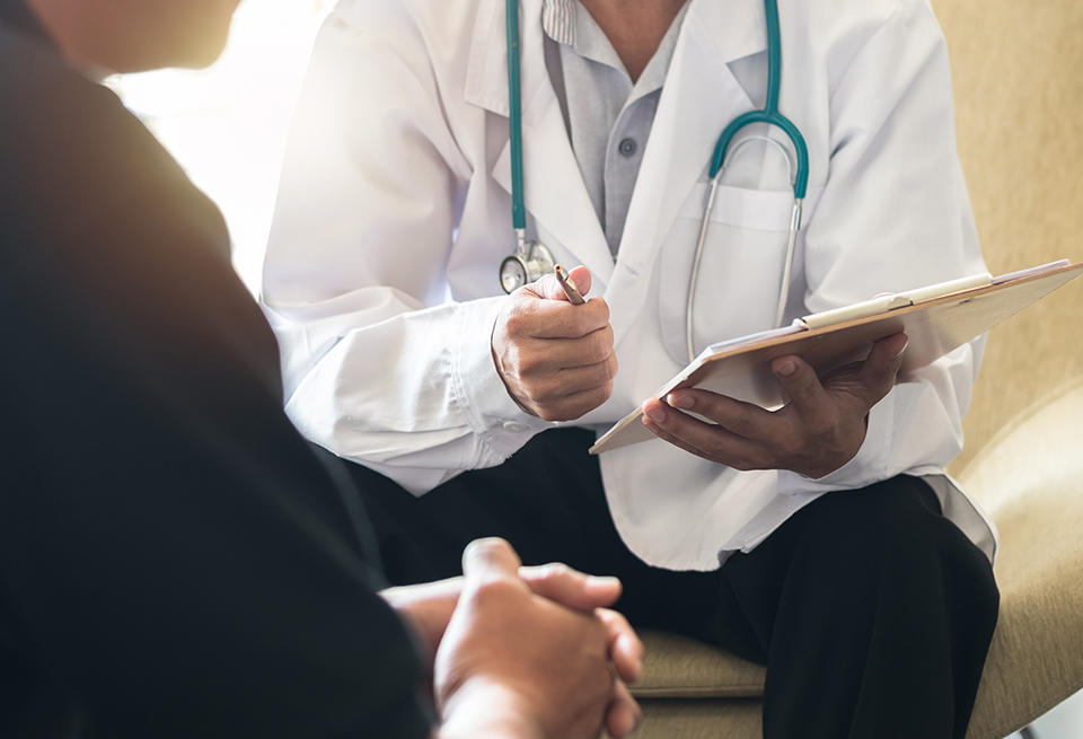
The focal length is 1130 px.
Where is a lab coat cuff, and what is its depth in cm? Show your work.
Position in the image: (486, 380)
Edge pixels: (463, 302), (509, 456)
Apparent span = √((509 − 463)² + (456 − 302)²) = 161 px
Real span ≈ 11.3 cm
Distance = focal length × real span / apparent span = 1130 × 11.3 / 161 = 79.3 cm
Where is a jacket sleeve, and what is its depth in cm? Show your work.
Position in the image: (381, 264)
Edge pixels: (344, 3), (415, 491)
Apparent span = √((415 − 344)² + (491 − 3)²) = 493 px
Real span ≈ 39.2 cm
Distance = focal length × real span / apparent span = 1130 × 39.2 / 493 = 89.8 cm
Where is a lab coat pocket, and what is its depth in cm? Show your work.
Position in the image: (724, 265)
Edge pixels: (677, 360), (765, 191)
Apparent span = √((765 − 677)² + (360 − 191)²) = 191 px
Real span ≈ 14.9 cm
Distance = focal length × real span / apparent span = 1130 × 14.9 / 191 = 88.2 cm
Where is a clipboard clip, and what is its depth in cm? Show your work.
Position in the image: (892, 301)
Edge pixels: (795, 324), (992, 276)
Apparent span = √((992 − 795)² + (324 − 276)²) = 203 px
Real span ≈ 10.9 cm
Distance = focal length × real span / apparent span = 1130 × 10.9 / 203 = 60.7 cm
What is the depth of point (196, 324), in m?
0.461
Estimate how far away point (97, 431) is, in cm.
43.2
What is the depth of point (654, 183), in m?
0.864
